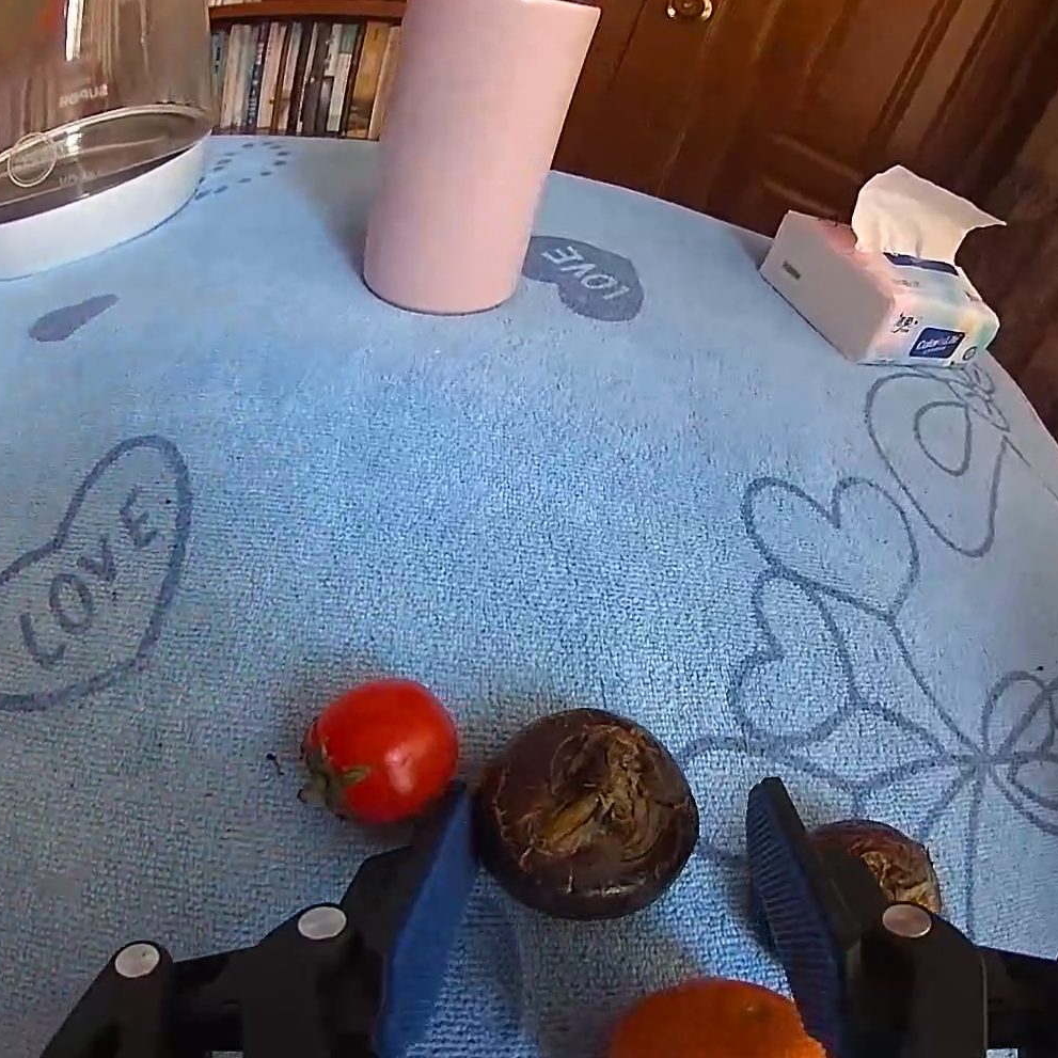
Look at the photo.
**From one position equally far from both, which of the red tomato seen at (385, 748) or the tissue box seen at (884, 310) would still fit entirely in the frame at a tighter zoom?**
the red tomato

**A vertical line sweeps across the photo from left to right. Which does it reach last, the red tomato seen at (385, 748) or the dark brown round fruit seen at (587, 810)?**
the dark brown round fruit

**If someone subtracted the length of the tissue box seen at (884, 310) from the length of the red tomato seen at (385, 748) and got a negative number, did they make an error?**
no

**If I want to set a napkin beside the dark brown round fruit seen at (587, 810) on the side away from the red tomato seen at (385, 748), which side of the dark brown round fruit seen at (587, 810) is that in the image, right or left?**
right

